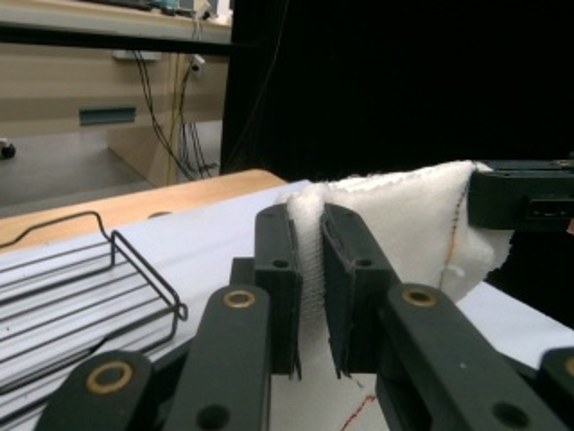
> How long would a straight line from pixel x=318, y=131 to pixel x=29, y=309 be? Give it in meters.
1.369 m
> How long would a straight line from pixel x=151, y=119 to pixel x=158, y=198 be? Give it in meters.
1.132 m
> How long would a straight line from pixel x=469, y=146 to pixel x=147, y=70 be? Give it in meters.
1.137 m
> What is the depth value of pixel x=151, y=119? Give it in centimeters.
154.6 cm
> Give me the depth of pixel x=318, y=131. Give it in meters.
1.568 m
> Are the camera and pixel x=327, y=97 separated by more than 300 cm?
Nope
